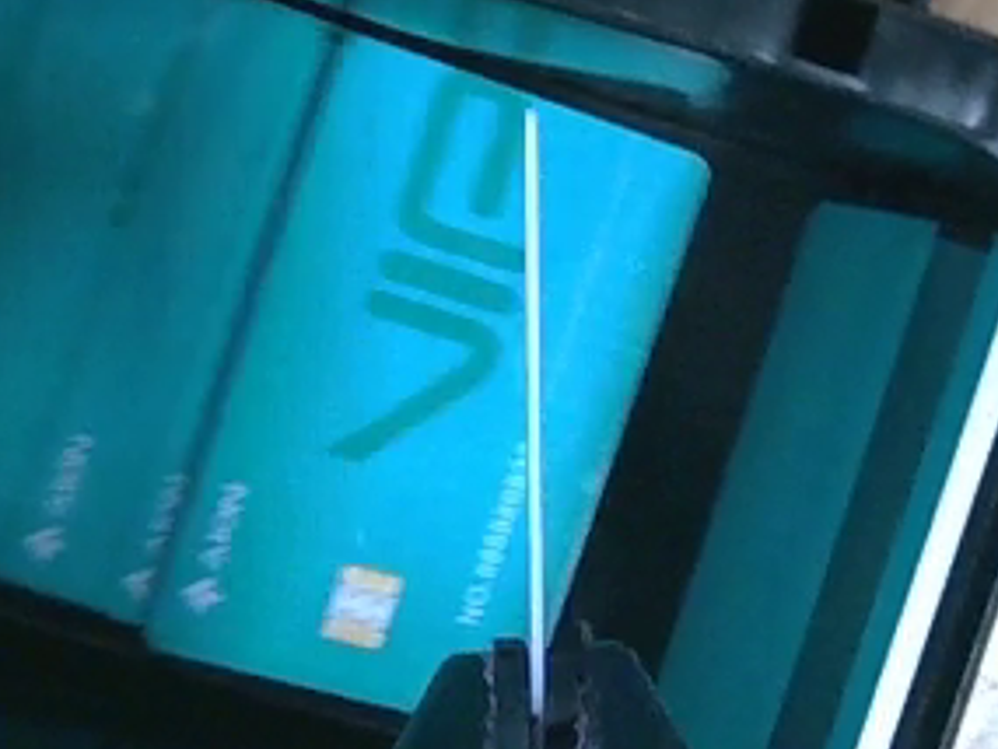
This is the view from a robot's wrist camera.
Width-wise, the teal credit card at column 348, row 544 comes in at 54 mm.
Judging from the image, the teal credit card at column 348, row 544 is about 87 mm long.
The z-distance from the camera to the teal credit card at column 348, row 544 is 190 mm.
